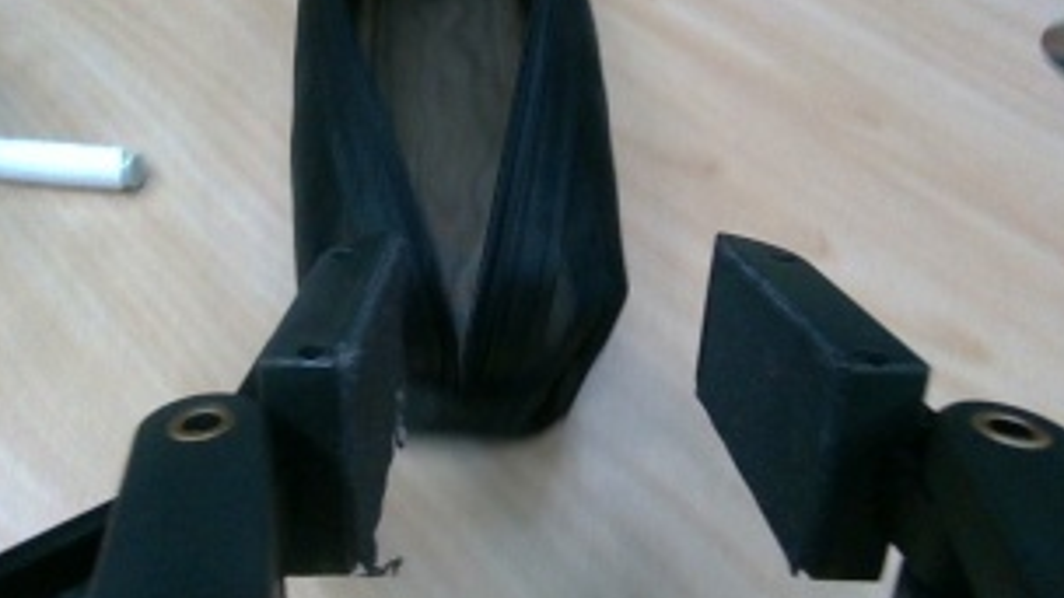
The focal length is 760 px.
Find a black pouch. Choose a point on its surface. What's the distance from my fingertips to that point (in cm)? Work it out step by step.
Where the fingertips would meet: at (538, 306), depth ≈ 11.2 cm
Black pouch: at (449, 106), depth ≈ 25.9 cm
Ahead = object depth - fingertip depth = 25.9 - 11.2 = 14.7 cm
Right of the fingertips ≈ -1.9 cm
Down from the fingertips ≈ -5.9 cm
Distance = √(ahead² + right² + down²) = √(14.7² + (-1.9)² + (-5.9)²) = 16.0 cm
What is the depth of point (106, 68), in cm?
26.5
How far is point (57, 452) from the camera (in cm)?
18.2
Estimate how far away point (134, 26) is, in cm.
27.9
